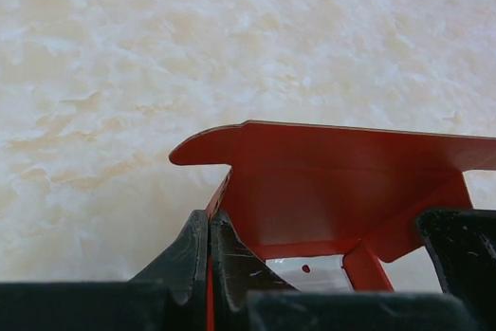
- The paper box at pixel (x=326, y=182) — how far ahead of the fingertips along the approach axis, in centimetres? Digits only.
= 1.7
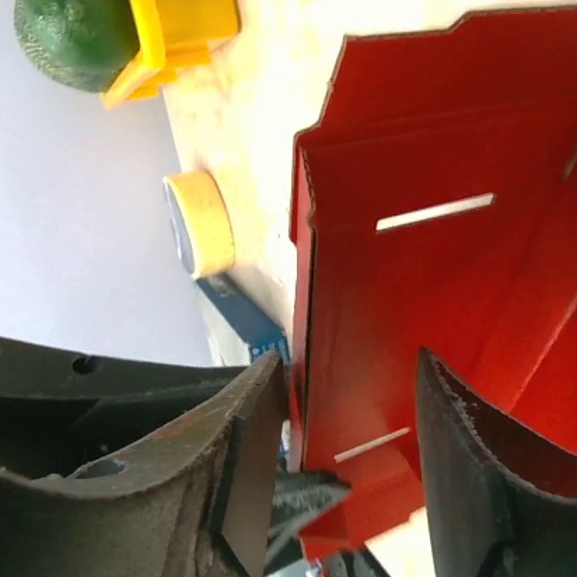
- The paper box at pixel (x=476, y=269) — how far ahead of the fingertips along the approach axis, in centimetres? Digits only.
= 1.5
